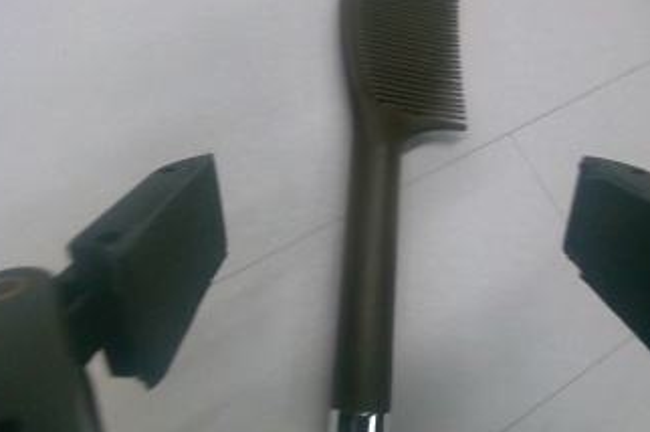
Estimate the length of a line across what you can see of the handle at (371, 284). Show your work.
Physical span ≈ 1.8 cm
Endpoints: (341, 283), (394, 286)
Span in pixels = √((394 - 341)² + (286 - 283)²) = 53 px
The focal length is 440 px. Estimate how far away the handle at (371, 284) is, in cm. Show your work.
Distance = focal length · physical span / span in pixels = 440 · 1.8 / 53 = 14.9 cm
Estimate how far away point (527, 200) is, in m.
0.18
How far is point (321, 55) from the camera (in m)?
0.18
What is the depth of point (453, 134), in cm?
17.8
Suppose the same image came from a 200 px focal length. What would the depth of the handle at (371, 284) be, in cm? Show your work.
Distance = focal length · physical span / span in pixels = 200 · 1.8 / 53 = 6.8 cm
